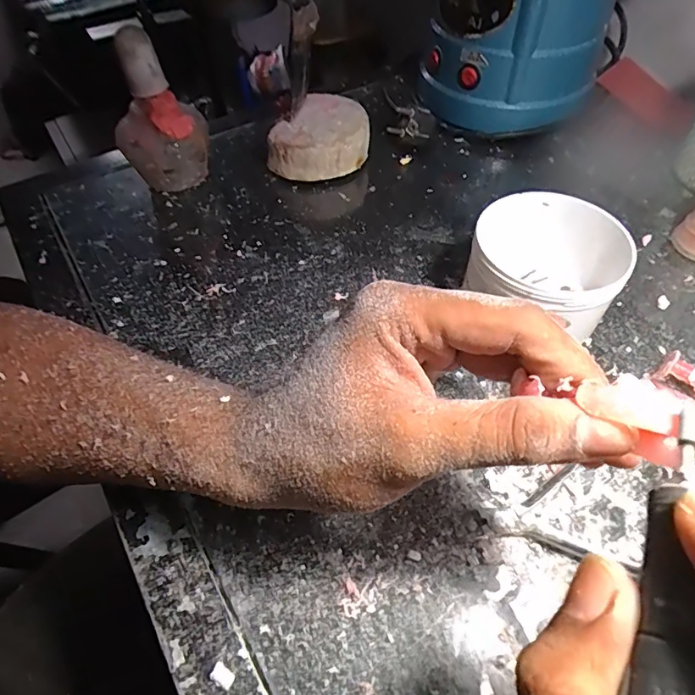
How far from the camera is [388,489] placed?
16.0 cm

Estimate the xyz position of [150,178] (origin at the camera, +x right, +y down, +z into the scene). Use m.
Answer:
(-0.178, -0.153, 0.437)

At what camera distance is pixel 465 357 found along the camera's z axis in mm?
177

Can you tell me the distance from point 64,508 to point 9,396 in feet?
2.670

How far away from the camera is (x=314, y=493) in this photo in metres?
0.170

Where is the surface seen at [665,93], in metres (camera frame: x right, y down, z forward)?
(0.328, -0.262, 0.499)

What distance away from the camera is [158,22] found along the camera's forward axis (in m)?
0.726

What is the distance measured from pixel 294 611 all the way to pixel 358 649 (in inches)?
1.31

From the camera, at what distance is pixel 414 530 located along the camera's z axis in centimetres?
24.7

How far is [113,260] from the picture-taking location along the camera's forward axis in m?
0.380

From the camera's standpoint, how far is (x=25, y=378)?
0.234 meters

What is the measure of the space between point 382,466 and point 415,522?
0.371 ft

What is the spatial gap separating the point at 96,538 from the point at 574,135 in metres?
0.634

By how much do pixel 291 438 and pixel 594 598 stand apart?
10.1 cm

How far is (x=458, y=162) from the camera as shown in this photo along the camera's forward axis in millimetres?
452

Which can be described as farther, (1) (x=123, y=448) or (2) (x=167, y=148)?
(2) (x=167, y=148)

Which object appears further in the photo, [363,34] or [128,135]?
[363,34]

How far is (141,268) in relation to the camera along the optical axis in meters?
0.375

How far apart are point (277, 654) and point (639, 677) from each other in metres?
0.164

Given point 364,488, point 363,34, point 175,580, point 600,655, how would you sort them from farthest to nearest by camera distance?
point 363,34 > point 175,580 > point 364,488 > point 600,655

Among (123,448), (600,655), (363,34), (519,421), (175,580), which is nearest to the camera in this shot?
(600,655)

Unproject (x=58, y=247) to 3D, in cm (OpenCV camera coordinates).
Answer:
(-23.6, -8.2, 39.6)
